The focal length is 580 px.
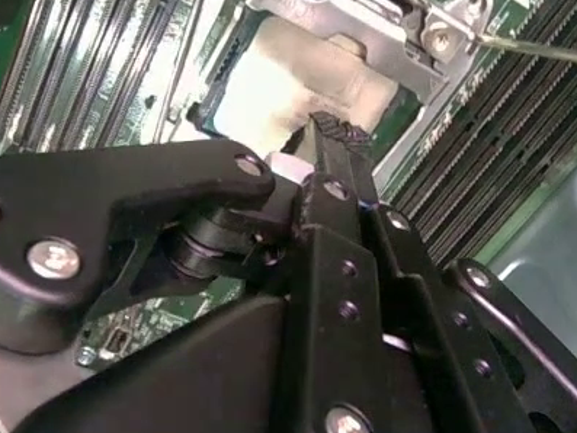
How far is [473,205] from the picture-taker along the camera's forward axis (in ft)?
0.629

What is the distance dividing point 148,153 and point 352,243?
0.127ft

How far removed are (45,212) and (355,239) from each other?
57mm

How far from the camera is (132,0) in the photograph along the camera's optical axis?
0.496 feet

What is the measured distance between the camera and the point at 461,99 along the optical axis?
0.555 feet

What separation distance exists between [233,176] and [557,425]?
71 millimetres

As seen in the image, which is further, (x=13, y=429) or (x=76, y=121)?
(x=76, y=121)

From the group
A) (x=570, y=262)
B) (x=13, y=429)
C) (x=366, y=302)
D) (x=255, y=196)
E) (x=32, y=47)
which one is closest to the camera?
(x=13, y=429)

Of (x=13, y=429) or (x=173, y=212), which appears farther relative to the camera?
(x=173, y=212)

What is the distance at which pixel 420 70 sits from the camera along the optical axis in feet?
0.505

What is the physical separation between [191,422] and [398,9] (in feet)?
0.394

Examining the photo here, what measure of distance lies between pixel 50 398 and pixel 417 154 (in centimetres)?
13.8

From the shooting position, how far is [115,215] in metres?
0.083

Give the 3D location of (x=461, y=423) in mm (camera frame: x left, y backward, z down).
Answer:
(-23, -77, 27)

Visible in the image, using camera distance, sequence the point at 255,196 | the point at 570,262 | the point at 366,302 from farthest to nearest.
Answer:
the point at 570,262
the point at 255,196
the point at 366,302

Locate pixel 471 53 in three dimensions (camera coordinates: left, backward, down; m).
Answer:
(-0.052, -0.160, -0.046)

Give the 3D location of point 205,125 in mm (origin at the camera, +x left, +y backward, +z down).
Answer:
(24, -168, -27)

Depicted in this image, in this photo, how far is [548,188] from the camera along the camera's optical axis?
0.622 feet

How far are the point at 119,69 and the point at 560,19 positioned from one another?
124 mm

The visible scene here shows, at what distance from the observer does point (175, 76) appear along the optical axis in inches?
6.45

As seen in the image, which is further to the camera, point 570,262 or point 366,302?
point 570,262

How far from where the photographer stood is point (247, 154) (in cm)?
11.7

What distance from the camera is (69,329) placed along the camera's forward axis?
0.226 ft
